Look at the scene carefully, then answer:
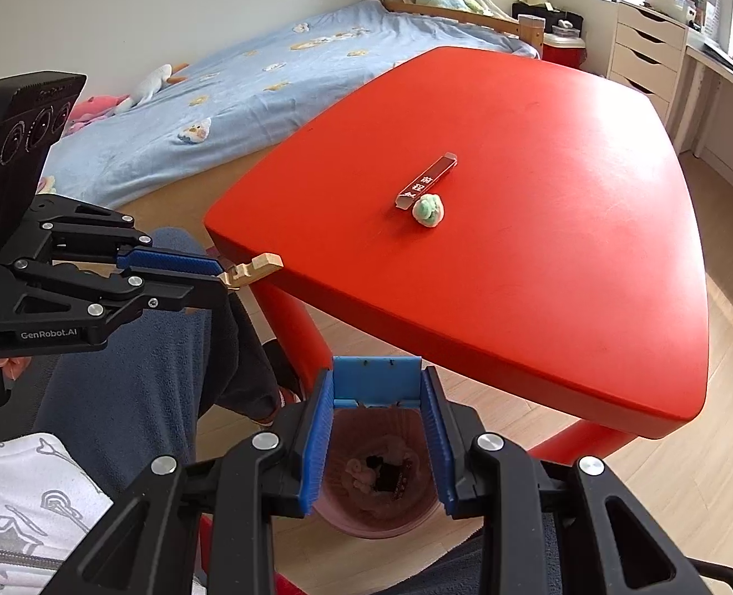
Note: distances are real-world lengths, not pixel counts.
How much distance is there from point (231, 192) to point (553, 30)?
2116 millimetres

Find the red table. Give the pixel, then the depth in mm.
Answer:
(541, 279), 238 mm

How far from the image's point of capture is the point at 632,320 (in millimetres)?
202

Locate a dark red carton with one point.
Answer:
(425, 181)

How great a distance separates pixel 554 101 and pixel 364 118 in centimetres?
31.3

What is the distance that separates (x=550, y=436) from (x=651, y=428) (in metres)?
0.472

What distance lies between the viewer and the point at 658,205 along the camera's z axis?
0.265 meters

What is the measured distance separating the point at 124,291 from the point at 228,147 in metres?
0.662

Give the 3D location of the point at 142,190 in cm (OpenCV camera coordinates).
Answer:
(-50.4, -23.8, 62.0)

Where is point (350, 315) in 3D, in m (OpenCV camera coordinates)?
(-0.013, 0.015, 0.274)

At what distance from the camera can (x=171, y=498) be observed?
5.6cm

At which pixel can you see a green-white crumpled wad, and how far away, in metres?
(429, 210), 0.272 metres

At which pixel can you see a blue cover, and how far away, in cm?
[264, 79], 84.0 cm

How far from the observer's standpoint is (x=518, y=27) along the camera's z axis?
0.727 m

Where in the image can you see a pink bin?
(374,522)

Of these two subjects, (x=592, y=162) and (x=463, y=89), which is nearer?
(x=592, y=162)

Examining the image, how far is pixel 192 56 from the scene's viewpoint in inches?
48.19

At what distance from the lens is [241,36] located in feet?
4.140

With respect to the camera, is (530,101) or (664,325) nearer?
(664,325)

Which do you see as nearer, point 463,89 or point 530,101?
point 530,101

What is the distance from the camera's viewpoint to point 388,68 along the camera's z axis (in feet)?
2.311

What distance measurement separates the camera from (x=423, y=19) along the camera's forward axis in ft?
3.371
